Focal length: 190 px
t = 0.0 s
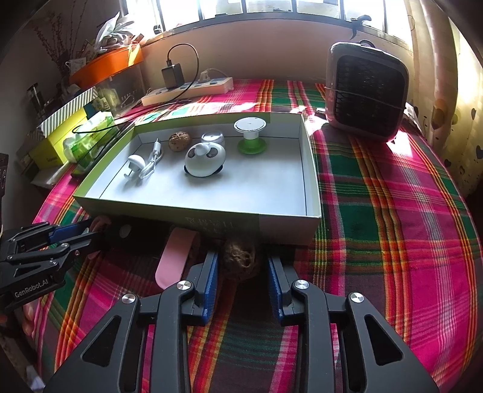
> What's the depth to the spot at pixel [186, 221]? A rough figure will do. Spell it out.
One hundred twenty-four millimetres
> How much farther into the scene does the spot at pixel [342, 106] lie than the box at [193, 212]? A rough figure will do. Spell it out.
Seventy-six millimetres
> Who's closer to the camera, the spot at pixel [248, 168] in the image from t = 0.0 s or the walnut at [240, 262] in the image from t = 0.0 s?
The walnut at [240, 262] in the image from t = 0.0 s
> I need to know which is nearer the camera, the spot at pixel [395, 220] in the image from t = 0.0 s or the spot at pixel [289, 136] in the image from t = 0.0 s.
The spot at pixel [395, 220] in the image from t = 0.0 s
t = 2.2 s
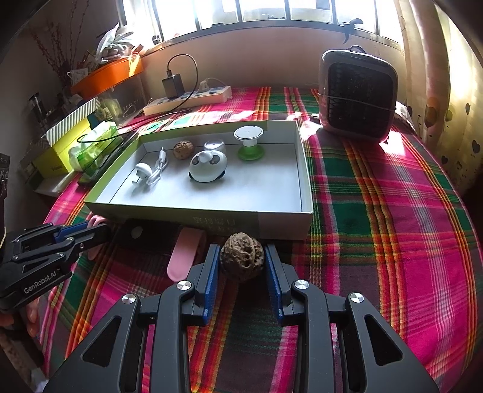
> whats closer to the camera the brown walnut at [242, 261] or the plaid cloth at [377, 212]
The brown walnut
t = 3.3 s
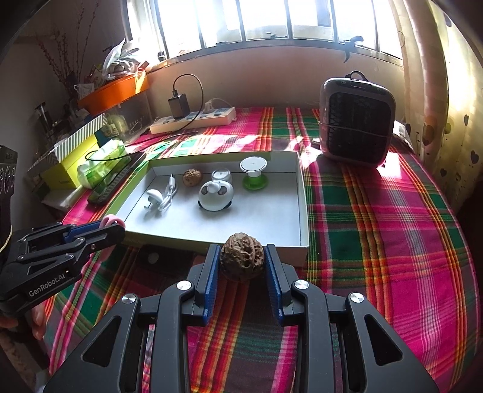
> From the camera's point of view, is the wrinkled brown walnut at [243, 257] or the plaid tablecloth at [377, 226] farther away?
The plaid tablecloth
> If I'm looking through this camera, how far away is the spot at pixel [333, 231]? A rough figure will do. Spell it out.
One hundred eighty millimetres
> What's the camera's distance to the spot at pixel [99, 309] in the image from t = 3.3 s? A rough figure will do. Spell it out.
One hundred forty-two millimetres
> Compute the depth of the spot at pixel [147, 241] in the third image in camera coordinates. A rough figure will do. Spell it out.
One hundred seventy-three millimetres
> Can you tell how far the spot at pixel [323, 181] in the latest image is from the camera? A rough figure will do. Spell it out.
Two hundred thirty-seven millimetres
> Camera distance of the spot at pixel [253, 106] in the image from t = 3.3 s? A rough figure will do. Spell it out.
Five hundred thirty-six millimetres
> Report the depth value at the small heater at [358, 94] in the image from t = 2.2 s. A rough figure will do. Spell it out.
One hundred seventy-four millimetres
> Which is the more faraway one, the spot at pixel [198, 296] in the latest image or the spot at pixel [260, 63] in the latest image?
The spot at pixel [260, 63] in the latest image
